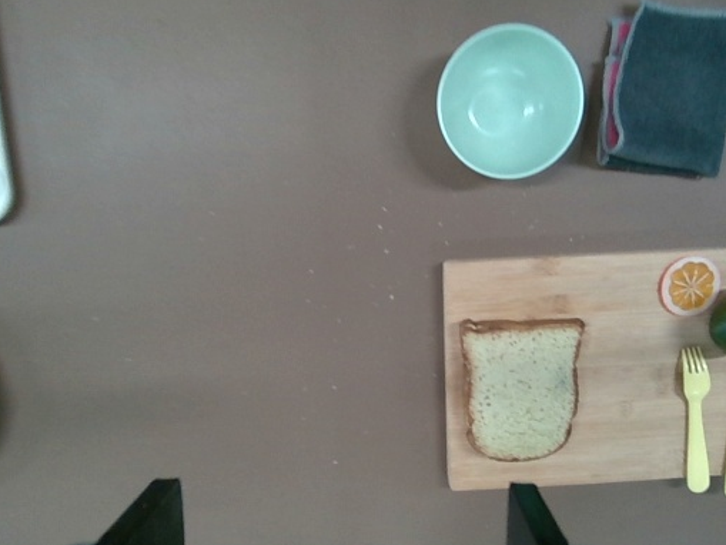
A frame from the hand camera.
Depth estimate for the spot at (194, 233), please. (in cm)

approximately 52.9 centimeters

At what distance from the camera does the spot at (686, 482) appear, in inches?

approximately 21.9 inches

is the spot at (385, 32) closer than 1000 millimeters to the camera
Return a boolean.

true

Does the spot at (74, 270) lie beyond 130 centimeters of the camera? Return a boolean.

false

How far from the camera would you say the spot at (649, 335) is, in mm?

approximately 518 millimeters

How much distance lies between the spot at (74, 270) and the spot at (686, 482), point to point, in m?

approximately 0.659 meters

